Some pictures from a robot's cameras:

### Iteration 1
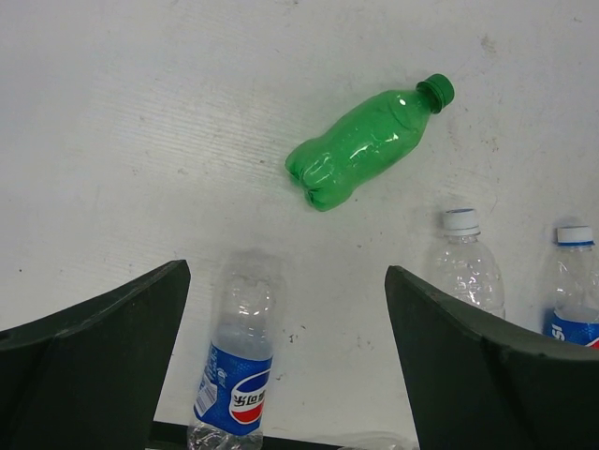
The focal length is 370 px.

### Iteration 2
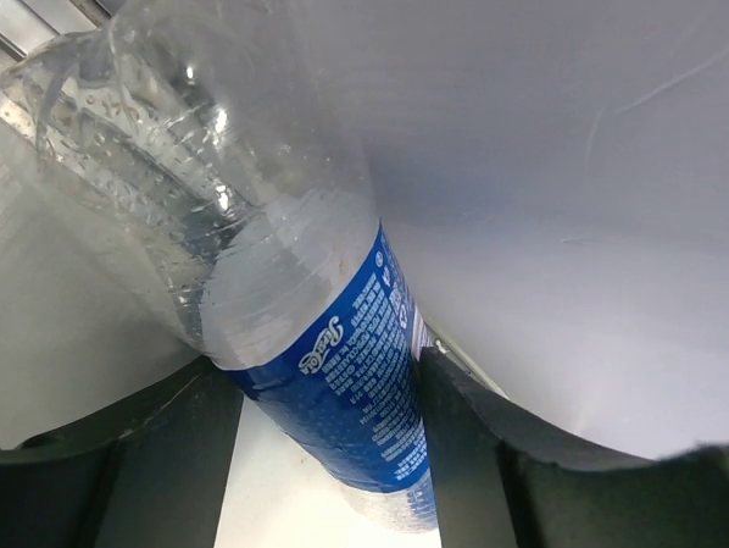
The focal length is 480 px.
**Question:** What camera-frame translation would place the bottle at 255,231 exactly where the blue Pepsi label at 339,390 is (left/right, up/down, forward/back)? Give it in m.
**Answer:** 0.016 metres to the right, then 0.035 metres down, then 0.019 metres forward

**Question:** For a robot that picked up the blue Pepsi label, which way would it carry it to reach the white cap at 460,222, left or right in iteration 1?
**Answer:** right

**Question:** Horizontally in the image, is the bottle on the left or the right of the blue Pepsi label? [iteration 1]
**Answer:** right

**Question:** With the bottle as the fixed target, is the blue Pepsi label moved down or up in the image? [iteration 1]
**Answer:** up

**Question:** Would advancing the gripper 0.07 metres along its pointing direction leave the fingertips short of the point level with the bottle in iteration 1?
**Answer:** yes

